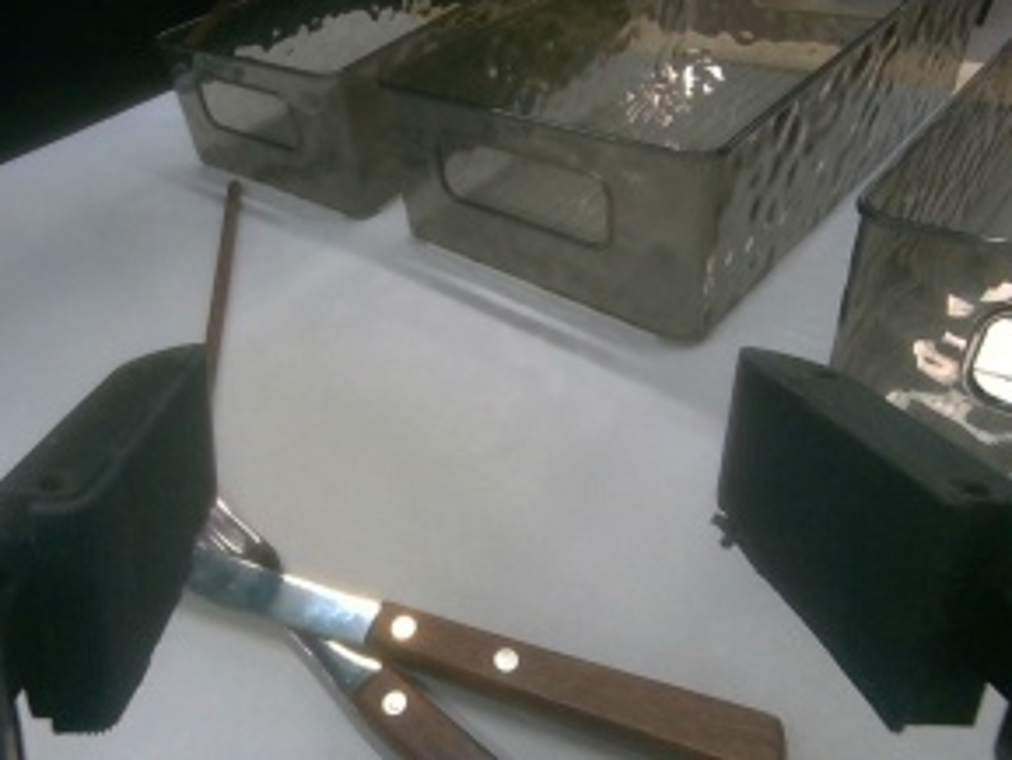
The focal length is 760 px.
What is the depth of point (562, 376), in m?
0.28
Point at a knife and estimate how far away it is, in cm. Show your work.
Pixel: (642, 712)
Opposite edges: (478, 690), (494, 636)
Size in the image = √((494 − 478)² + (690 − 636)²) = 56 px
Actual size ≈ 1.3 cm
Depth = focal length × actual size ÷ size in the image = 760 × 1.3 ÷ 56 = 17.6 cm
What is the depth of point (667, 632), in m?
0.20
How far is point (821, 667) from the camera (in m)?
0.18
